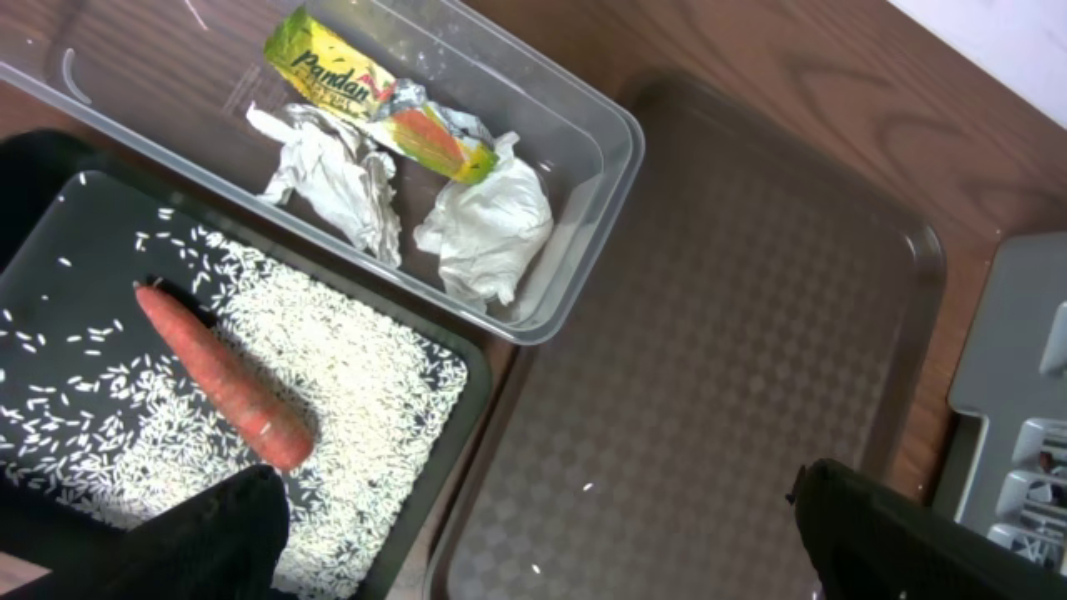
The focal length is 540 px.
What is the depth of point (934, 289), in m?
0.43
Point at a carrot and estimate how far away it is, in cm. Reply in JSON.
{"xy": [269, 424], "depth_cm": 29.2}
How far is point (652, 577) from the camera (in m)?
0.37
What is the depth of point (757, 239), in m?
0.41
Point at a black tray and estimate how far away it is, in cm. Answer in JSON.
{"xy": [45, 532], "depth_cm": 27.6}
